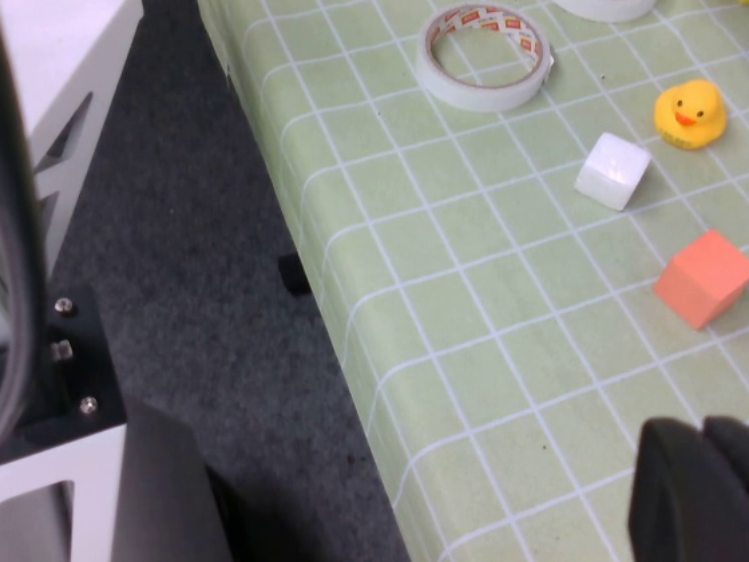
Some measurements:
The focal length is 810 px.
Tell me the width of the orange cube at pixel (706, 276) in the real world. Tell me briefly. -> About 5.0 cm.
Hey, how wide's the white cube at pixel (614, 167)? Tell me briefly. -> Roughly 3.3 cm.
Distance of the orange cube at pixel (706, 276) from the lens? Tell me briefly. -> 46.0 cm or so.
